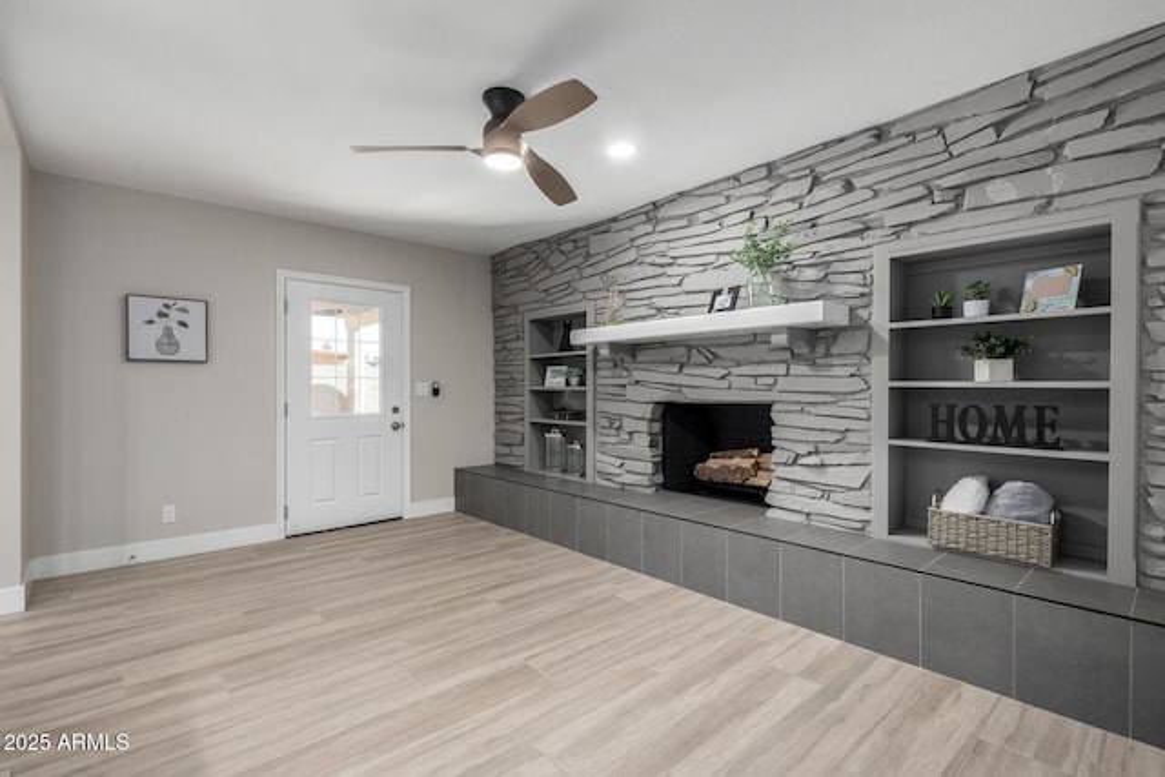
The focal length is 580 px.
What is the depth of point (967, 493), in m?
2.666
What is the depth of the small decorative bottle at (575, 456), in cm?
498.0
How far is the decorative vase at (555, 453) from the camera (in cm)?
518.0
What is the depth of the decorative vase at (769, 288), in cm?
327.1
